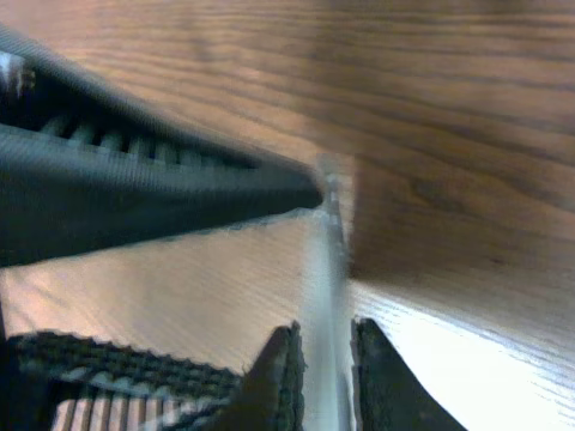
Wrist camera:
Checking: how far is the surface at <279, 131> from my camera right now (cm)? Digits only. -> 24.5
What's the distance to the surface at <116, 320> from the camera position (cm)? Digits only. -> 35.6
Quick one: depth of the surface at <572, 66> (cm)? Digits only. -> 15.1
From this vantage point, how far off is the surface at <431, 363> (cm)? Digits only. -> 18.4
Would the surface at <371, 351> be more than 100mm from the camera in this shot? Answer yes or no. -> no
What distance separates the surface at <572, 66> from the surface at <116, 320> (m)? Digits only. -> 0.371
